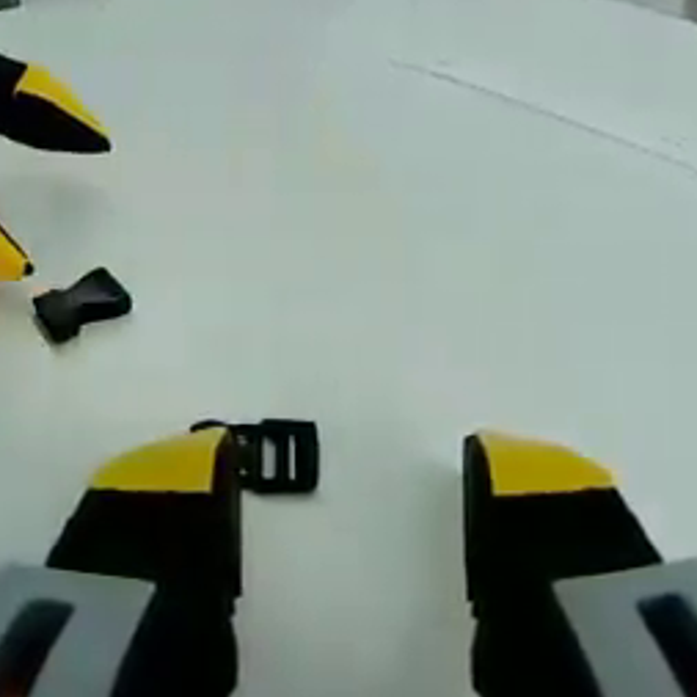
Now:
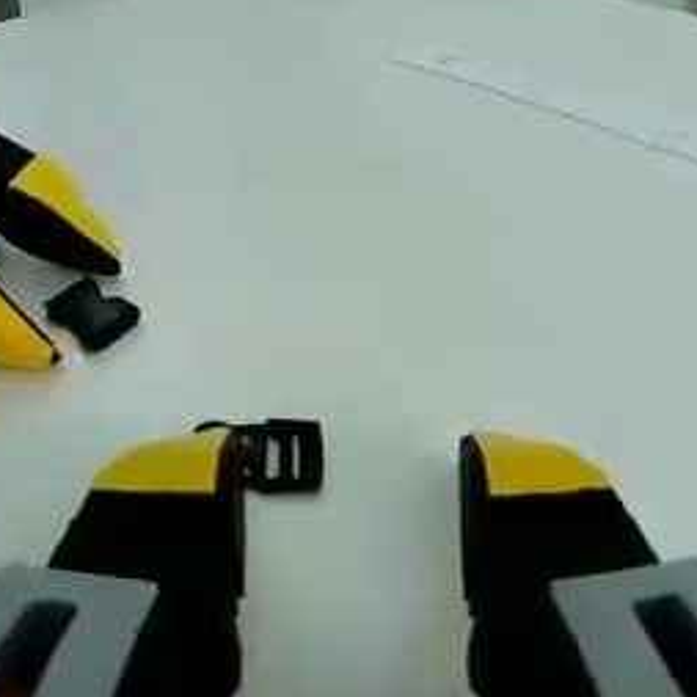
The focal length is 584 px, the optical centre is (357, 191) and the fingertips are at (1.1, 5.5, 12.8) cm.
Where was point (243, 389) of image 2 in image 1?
[236, 385]
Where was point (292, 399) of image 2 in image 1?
[286, 399]
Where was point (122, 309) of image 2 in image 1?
[113, 295]
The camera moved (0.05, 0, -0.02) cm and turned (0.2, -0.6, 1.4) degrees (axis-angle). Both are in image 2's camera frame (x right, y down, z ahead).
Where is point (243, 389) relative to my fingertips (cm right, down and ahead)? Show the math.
Same point in image 1: (236, 385)
Lens distortion: small
With the camera's turn undone = (236, 385) rotated by (-0.2, 0.6, -1.4) degrees = (247, 390)
Disparity in x = 247 − 243 = 4 px, too small to triangulate
Depth by eye ≈ 15.3 cm
Right of the camera ≈ -3.1 cm
Down from the camera ≈ 5.5 cm
Offset = (right, down, depth) − fingertips = (-3.1, 5.5, 15.3) − (1.1, 5.5, 12.8) = (-4.2, 0.0, 2.5) cm
Is that point where the fingertips would close? no
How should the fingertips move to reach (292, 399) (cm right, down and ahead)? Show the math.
Same point in image 1: (286, 399)
Lens distortion: small
With the camera's turn undone = (286, 399) rotated by (-0.2, 0.6, -1.4) degrees = (297, 403)
Disparity in x = 297 − 292 = 5 px, too small to triangulate
Depth by eye ≈ 15.0 cm
Right of the camera ≈ -1.8 cm
Down from the camera ≈ 5.6 cm
Offset = (right, down, depth) − fingertips = (-1.8, 5.6, 15.0) − (1.1, 5.5, 12.8) = (-2.9, 0.1, 2.2) cm
Is that point where the fingertips would close? no
